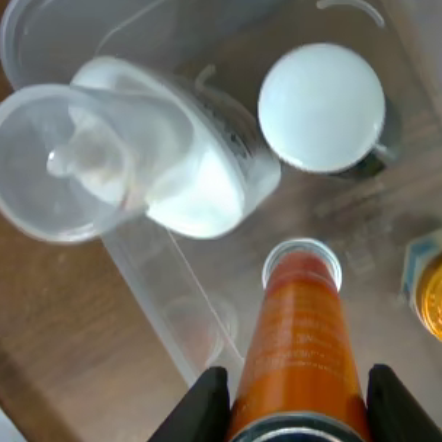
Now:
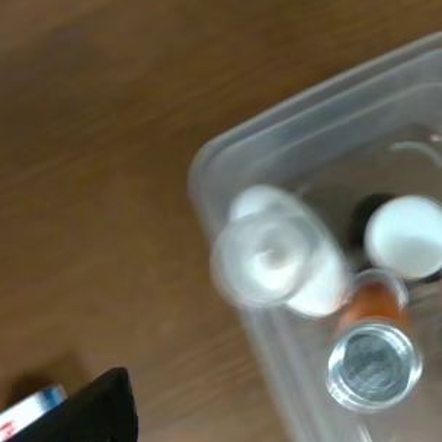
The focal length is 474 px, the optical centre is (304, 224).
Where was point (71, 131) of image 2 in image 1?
out of view
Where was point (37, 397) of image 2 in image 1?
out of view
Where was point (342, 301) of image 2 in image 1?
[247, 209]
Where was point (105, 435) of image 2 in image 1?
on the gripper
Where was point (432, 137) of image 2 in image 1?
out of view
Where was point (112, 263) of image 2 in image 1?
out of view
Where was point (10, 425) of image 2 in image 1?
out of view
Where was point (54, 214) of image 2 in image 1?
out of view
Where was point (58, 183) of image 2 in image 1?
out of view
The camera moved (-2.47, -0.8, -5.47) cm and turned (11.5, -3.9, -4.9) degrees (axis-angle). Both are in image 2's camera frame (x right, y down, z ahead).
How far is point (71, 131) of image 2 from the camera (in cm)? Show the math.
Match in image 1: out of view, so can't triangulate
Depth ≈ 31.7 cm
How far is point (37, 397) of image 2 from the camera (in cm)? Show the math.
Match in image 1: out of view, so can't triangulate
Depth ≈ 28.9 cm
